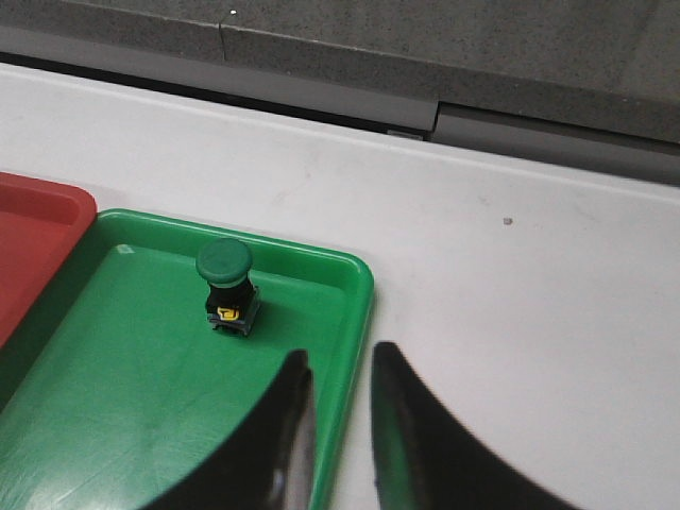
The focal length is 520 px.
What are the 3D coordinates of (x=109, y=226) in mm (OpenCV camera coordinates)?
(-195, -14, 452)

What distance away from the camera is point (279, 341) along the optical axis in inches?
16.04

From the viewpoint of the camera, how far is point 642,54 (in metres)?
0.51

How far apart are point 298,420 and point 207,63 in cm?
53.8

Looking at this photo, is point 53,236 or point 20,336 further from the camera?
point 53,236

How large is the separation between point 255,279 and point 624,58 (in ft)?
1.32

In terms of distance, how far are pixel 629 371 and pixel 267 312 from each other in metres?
0.28

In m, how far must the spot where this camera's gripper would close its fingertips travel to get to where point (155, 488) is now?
0.28

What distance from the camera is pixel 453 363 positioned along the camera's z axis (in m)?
0.40

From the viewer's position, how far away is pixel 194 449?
353mm

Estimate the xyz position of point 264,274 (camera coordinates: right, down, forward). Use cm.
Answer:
(-6.2, 2.7, 44.6)

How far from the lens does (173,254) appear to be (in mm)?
457

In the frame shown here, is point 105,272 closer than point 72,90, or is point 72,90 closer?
point 105,272

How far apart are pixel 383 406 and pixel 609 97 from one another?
1.549 ft

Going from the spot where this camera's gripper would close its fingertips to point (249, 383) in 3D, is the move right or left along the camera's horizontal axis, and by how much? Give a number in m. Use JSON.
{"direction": "left", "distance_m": 0.067}

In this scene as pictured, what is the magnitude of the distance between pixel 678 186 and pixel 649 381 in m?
0.24

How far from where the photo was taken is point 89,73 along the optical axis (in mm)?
623

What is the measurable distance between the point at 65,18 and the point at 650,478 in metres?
0.66

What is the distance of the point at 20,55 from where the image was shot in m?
0.62

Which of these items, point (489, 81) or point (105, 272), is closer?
point (105, 272)

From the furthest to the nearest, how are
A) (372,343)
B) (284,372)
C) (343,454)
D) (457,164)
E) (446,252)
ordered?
(457,164) > (446,252) > (372,343) > (343,454) > (284,372)

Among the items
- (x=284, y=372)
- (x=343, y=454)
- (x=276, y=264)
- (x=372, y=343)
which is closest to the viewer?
(x=284, y=372)

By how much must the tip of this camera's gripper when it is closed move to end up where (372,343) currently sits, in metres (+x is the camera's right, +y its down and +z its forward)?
(0.025, 0.047, 0.292)

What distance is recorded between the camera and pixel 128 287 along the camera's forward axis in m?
0.43

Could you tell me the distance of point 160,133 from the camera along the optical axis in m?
0.56

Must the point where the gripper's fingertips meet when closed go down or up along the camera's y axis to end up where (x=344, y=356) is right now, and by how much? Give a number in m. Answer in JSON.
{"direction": "down", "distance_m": 0.050}

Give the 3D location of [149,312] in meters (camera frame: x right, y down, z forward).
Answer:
(-0.150, 0.056, 0.420)
